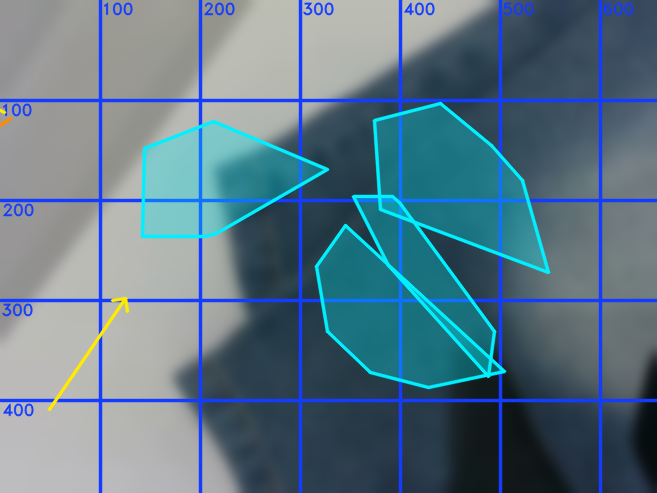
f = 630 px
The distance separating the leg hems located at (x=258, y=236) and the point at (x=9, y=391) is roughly 139 mm.
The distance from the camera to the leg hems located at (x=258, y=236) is 257 mm.
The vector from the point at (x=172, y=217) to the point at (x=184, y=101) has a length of 55 mm.
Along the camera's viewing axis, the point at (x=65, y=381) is 279 mm out.
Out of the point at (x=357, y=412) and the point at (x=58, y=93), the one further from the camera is the point at (x=58, y=93).
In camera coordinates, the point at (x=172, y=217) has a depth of 277 mm.
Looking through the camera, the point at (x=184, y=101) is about 287 mm away.
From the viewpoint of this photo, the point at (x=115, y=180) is 292 mm away.
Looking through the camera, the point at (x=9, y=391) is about 288 mm away.
